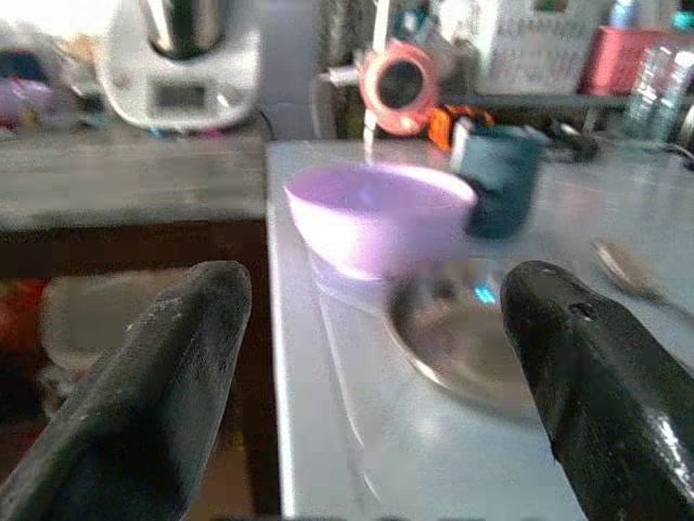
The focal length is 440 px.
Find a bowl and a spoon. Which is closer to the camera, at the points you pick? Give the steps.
Bowl: pixel (418, 223), depth ≈ 28.5 cm
Spoon: pixel (630, 274), depth ≈ 33.2 cm
Compare the depths: 28.5 < 33.2
Closer to the camera: bowl
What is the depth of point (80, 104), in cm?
93.2
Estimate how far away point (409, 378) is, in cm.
23.8
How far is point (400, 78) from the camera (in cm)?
75.9
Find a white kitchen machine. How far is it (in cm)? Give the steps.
Location: (179, 60)
Opposite edges: (97, 65), (260, 65)
Size in pixels = 260 - 97 = 163 px
True size ≈ 29.7 cm
Depth = focal length × true size / size in pixels = 440 × 29.7 / 163 = 80.2 cm
